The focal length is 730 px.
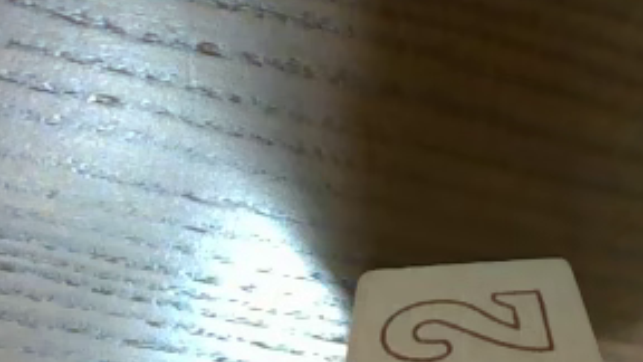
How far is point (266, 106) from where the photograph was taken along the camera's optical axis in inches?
3.59

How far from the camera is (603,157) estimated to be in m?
0.088

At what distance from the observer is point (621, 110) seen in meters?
0.085

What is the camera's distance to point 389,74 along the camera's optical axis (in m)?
0.088

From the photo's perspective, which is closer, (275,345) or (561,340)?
(561,340)

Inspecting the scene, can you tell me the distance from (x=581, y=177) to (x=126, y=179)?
2.28 inches

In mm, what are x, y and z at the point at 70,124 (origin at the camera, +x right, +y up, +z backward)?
(-30, 7, -96)

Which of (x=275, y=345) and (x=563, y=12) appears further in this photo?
(x=275, y=345)

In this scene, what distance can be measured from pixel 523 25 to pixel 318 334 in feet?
0.170

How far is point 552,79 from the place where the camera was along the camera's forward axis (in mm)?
85

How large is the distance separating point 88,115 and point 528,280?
0.191 feet

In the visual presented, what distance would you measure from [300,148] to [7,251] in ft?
0.137

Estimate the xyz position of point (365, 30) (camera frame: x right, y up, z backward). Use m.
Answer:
(0.005, 0.018, -0.086)

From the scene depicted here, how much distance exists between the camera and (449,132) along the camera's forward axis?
0.090 metres

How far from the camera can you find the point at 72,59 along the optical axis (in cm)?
9.2

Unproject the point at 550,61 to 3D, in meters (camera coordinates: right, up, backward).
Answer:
(0.027, 0.014, -0.084)

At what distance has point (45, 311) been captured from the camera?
0.109 metres

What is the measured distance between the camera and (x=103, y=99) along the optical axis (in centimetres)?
9.4
